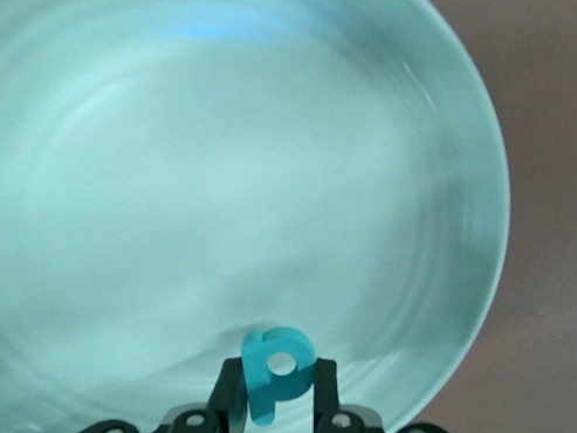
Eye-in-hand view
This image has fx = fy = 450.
Q: How far from the green plate located at (75, 174) is the spot at pixel (252, 74) in cm? Round it. Reply in plain English.
A: Best guess: 6cm.
Q: I'm trying to figure out if the spot at pixel (252, 74) or the spot at pixel (357, 397) is closer to the camera. Which? Reply in plain English.
A: That would be the spot at pixel (252, 74).
Q: Distance from the spot at pixel (344, 262) to the spot at pixel (434, 145) in cm? Round it. Reply in plain English.
A: Close to 5cm.
Q: Find the distance between the spot at pixel (357, 397) and the spot at pixel (242, 200). Measure in cm. Round it. Reply in plain English.
A: Best guess: 9cm.
Q: Compute the depth of the green plate located at (75, 174) in camera coordinates. Measure in cm. Round it. Reply in plain English.
A: Estimated at 14cm.
Q: How much further away from here is the spot at pixel (569, 244) than the spot at pixel (434, 145) in cm? Round it. Reply in plain English.
A: The spot at pixel (569, 244) sits 3cm further back.
Q: Can you estimate how far the spot at pixel (373, 236) is from the spot at pixel (569, 244) in cm? Round it. Reply in plain English.
A: It comes to 9cm.
Q: Estimate the distance between the camera and the spot at pixel (344, 262). Measure in cm. Round it. Reply in plain English.
A: 17cm from the camera.
